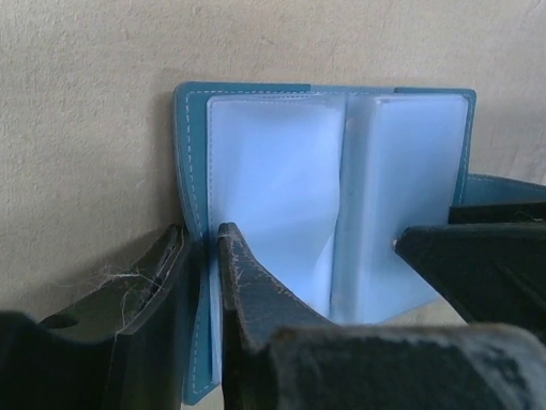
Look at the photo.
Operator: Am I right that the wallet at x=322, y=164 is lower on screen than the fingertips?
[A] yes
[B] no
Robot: B
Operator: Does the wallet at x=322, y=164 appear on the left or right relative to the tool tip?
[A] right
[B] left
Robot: A
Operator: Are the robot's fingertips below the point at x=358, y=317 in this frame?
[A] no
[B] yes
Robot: A
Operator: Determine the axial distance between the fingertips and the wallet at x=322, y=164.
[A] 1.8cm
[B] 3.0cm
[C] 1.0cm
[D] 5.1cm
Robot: B
